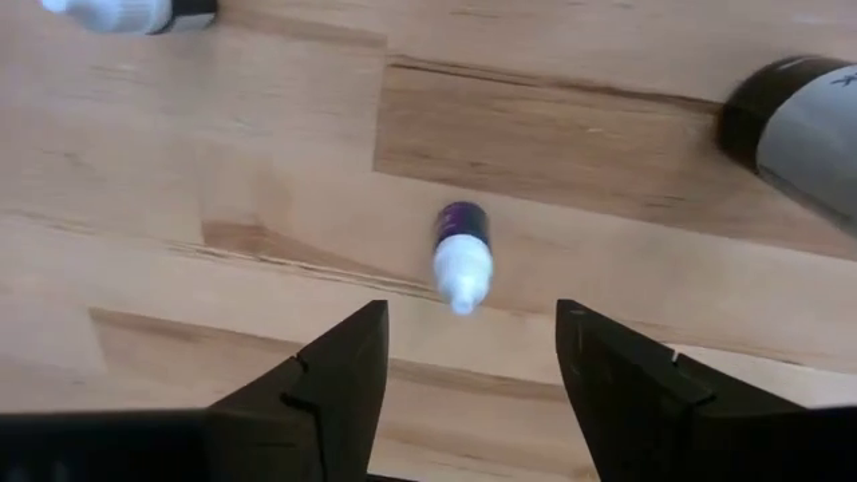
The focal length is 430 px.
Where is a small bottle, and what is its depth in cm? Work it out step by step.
Pixel: (462, 248)
Endpoints: (434, 259), (492, 259)
Apparent size = 492 - 434 = 58 px
Actual size ~ 1.7 cm
Distance = focal length * actual size / apparent size = 430 * 1.7 / 58 = 12.6 cm
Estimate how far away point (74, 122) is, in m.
0.14
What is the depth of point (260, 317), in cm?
18.4
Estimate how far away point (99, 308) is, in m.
0.19
